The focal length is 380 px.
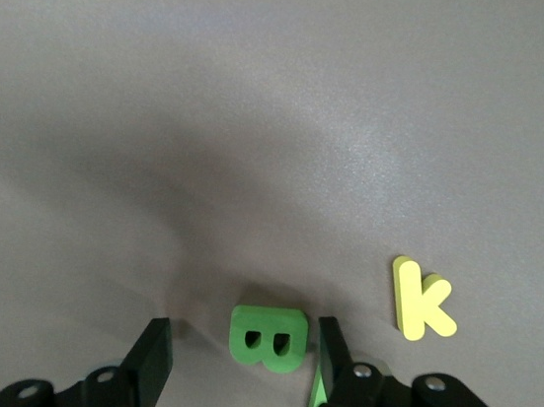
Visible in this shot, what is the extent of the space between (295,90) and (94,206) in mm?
91

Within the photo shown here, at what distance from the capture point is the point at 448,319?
6.07 inches

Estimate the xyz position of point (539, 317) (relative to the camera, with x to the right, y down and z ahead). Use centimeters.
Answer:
(11.4, 4.9, 16.3)

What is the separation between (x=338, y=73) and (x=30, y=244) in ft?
0.46

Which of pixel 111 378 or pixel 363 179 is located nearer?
pixel 111 378

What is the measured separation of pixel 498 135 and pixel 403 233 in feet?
0.18

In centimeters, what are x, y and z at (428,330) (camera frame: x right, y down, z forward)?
(6.6, 5.4, 16.2)

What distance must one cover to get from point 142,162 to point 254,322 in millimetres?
77

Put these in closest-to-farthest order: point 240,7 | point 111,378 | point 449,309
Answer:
point 111,378 < point 240,7 < point 449,309

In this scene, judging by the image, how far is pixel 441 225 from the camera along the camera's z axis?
155 mm

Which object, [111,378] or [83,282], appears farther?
[83,282]

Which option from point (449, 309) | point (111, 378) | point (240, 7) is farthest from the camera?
point (449, 309)

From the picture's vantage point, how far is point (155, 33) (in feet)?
0.46

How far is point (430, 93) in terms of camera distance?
0.15 m

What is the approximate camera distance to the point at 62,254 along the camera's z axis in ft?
0.50

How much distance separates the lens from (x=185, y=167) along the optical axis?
0.15m

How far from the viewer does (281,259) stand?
155mm

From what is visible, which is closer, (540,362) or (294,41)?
(294,41)

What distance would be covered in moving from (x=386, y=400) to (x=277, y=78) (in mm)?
113

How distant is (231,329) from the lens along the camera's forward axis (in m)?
0.15

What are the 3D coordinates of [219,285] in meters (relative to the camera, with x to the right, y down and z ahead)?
(-0.021, 0.033, 0.156)

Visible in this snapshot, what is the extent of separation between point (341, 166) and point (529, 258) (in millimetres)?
89

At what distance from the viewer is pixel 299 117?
0.15 metres
